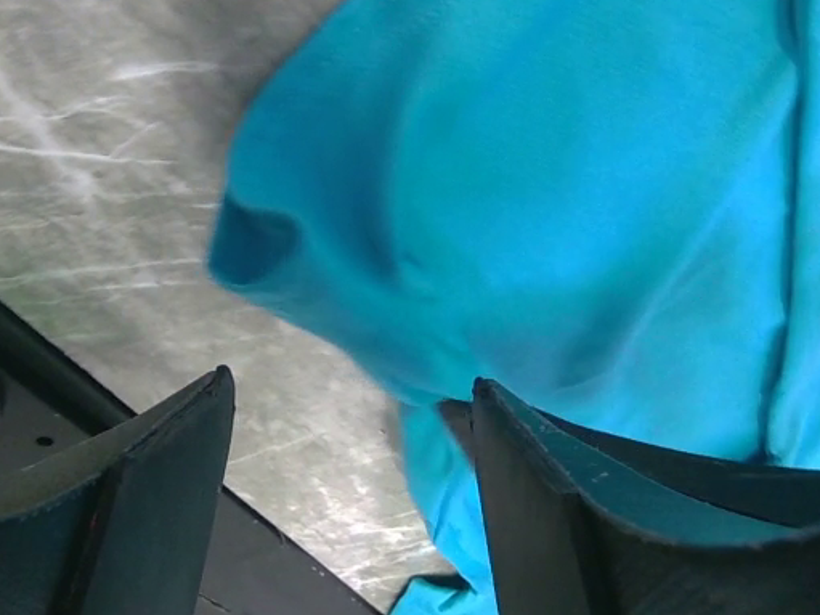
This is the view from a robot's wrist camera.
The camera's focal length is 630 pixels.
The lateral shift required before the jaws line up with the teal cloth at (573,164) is 7.1 cm to the right.
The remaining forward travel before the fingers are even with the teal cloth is 9.1 cm.
